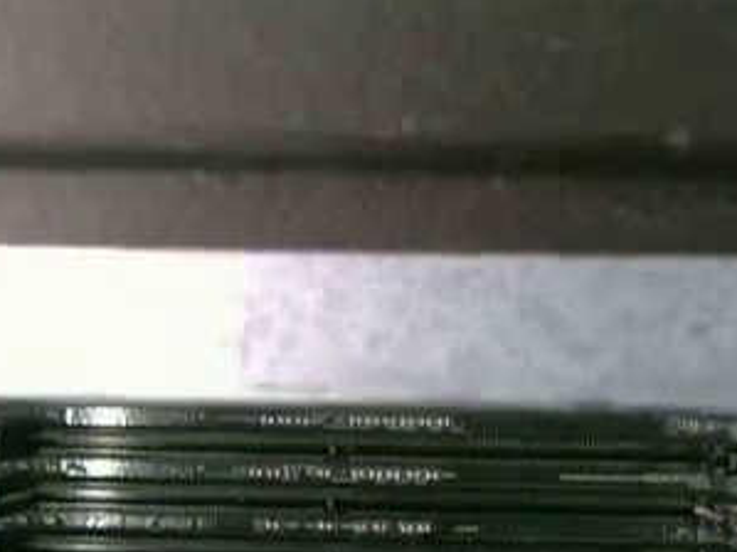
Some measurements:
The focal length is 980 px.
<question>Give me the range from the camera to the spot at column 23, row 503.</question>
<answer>about 191 mm</answer>
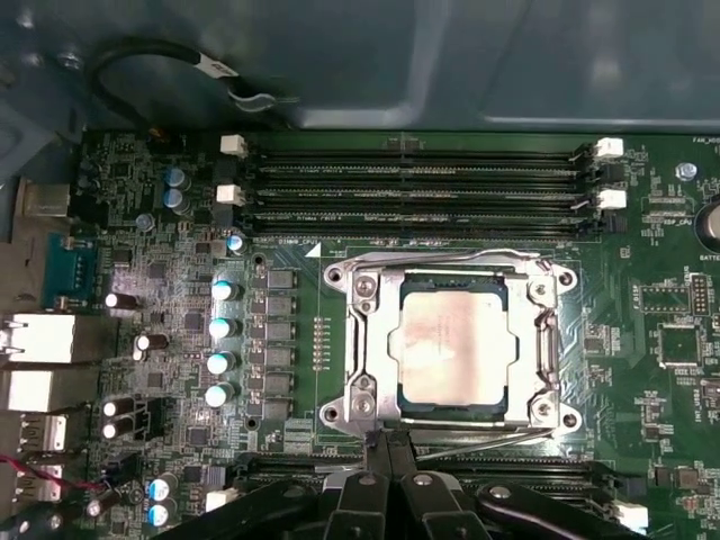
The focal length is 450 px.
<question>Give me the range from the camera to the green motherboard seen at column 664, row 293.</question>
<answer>about 180 mm</answer>
